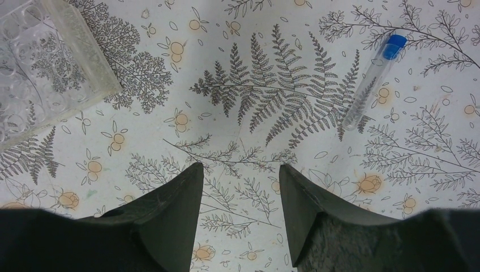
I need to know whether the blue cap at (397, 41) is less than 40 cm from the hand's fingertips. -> Yes
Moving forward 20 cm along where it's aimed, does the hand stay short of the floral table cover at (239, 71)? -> No
